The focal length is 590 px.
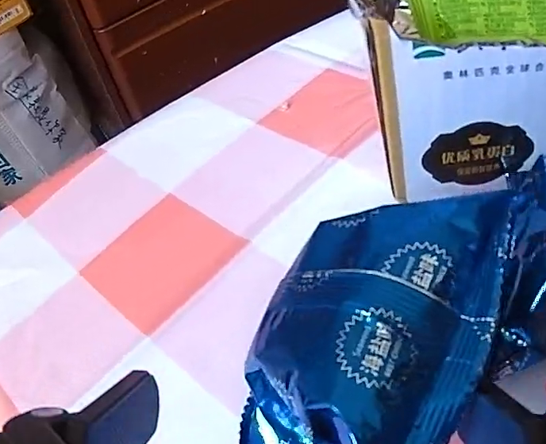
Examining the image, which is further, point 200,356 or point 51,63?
point 51,63

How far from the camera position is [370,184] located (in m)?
0.24

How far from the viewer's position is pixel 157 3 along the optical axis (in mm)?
497

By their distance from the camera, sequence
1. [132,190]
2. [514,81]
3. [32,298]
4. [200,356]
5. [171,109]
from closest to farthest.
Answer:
[514,81] → [200,356] → [32,298] → [132,190] → [171,109]

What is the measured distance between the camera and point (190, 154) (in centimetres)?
27.8

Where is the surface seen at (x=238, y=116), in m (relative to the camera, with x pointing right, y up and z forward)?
(-0.017, 0.052, 0.291)

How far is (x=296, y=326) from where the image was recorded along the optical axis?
5.13 inches

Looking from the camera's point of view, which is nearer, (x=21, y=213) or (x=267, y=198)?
(x=267, y=198)

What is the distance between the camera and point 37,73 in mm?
605

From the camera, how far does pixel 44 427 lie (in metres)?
0.09

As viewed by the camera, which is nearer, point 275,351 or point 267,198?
point 275,351

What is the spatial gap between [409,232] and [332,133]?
0.446 feet

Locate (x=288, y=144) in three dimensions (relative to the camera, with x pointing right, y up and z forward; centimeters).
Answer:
(0.7, 3.5, 26.8)

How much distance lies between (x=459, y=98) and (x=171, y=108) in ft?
0.56

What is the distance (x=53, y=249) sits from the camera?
0.837 ft

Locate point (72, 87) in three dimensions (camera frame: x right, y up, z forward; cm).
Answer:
(-24.1, 16.1, 67.1)

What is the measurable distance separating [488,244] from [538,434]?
0.190 ft

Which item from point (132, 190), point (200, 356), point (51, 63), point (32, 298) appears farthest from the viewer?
point (51, 63)

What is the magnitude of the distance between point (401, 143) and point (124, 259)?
12.1cm

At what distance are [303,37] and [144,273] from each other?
6.89 inches

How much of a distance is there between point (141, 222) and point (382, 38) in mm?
133

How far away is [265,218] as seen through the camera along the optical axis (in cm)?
24.1

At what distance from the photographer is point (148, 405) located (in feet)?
0.42
